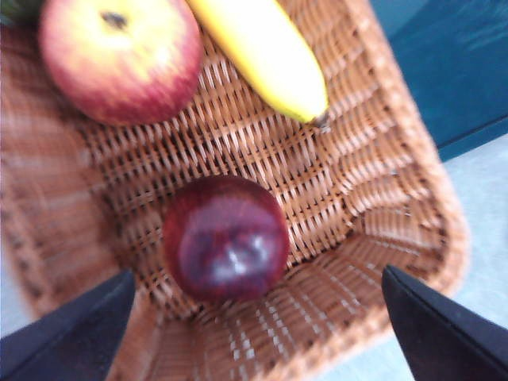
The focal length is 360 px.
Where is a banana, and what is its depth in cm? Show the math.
Location: (267, 55)
Opposite edges: (240, 73), (297, 28)
Size in the image = sqrt((297 - 240)^2 + (73 - 28)^2) = 73 px
True size: about 3.8 cm
Distance = focal length * true size / size in the image = 360 * 3.8 / 73 = 18.7 cm
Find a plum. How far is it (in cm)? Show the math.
Location: (226, 237)
Opposite edges: (162, 241), (288, 233)
Size in the image = sqrt((288 - 162)^2 + (241 - 233)^2) = 126 px
True size: about 5.8 cm
Distance = focal length * true size / size in the image = 360 * 5.8 / 126 = 16.6 cm
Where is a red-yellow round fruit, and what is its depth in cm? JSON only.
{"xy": [119, 59], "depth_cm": 14.8}
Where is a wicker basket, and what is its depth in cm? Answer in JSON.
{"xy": [374, 199], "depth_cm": 20.8}
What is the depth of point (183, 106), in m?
0.182
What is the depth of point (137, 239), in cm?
20.5
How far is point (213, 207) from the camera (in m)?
0.158
